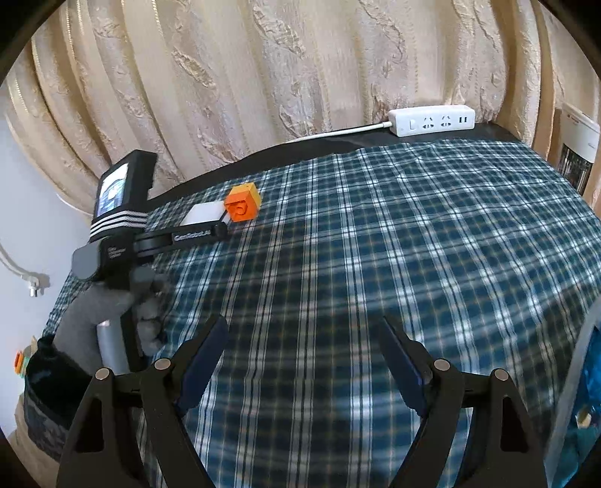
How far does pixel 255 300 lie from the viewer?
19.9 cm

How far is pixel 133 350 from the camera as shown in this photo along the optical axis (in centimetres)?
14.6

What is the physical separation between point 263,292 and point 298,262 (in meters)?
0.041

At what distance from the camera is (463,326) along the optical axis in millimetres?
129

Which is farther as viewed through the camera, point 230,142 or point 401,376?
point 230,142

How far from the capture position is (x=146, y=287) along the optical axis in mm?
170

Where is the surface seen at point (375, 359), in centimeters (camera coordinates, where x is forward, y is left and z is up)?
(13.8, -5.0, -7.0)

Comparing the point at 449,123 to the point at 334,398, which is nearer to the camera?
the point at 334,398

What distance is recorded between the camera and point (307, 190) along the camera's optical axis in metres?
0.288

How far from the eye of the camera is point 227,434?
0.123m

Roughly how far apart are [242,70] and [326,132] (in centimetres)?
18.9

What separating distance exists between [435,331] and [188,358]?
0.150 m

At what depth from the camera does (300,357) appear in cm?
15.4

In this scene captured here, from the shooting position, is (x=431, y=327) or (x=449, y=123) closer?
(x=431, y=327)

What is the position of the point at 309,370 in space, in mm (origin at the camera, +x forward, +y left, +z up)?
(146, -6, -80)

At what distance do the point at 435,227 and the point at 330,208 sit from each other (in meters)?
0.116

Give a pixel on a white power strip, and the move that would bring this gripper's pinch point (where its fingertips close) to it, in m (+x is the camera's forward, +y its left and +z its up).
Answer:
(432, 120), offset (0.178, -0.230, 0.271)

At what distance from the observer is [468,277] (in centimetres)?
15.0
